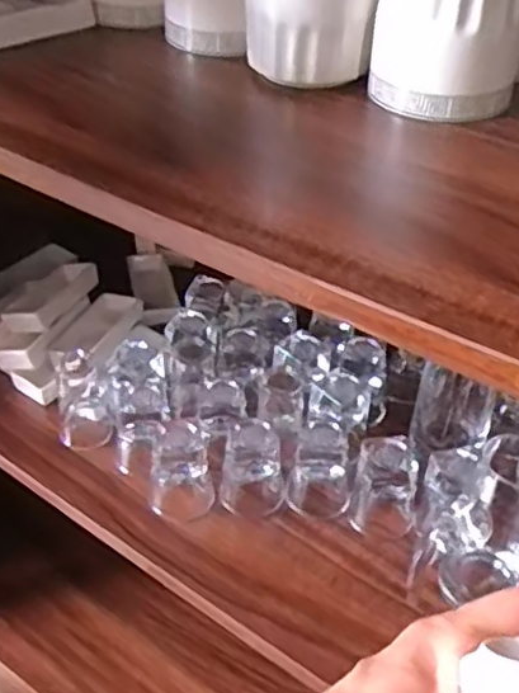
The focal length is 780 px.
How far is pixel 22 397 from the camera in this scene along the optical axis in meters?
0.530

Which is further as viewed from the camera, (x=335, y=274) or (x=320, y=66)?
(x=320, y=66)

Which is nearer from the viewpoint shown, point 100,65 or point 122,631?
point 100,65

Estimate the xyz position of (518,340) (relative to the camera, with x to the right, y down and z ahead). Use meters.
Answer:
(0.073, -0.002, 0.219)

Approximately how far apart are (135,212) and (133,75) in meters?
0.172

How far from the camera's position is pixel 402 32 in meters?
0.333

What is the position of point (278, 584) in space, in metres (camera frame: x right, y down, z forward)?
(0.010, 0.129, 0.423)

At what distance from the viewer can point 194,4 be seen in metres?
0.393

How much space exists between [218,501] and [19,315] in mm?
185

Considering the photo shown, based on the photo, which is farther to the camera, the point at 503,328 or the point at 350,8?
the point at 350,8

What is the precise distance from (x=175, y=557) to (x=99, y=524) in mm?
58

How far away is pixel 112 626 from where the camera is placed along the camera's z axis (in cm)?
68.1

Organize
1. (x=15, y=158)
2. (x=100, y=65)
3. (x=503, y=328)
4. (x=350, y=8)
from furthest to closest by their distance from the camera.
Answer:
(x=100, y=65), (x=350, y=8), (x=15, y=158), (x=503, y=328)

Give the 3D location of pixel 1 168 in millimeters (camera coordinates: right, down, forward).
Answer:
(-103, -71, 310)

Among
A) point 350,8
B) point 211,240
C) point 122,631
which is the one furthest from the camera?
point 122,631

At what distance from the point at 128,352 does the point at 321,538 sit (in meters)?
0.168

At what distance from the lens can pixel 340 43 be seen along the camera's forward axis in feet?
1.152

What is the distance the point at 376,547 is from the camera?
43.7 cm

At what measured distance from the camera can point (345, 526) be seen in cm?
45.2

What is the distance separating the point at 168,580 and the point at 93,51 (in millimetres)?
294

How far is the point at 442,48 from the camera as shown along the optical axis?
1.055ft

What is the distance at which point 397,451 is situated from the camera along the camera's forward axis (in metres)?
0.430

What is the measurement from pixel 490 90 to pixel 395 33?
0.158 ft
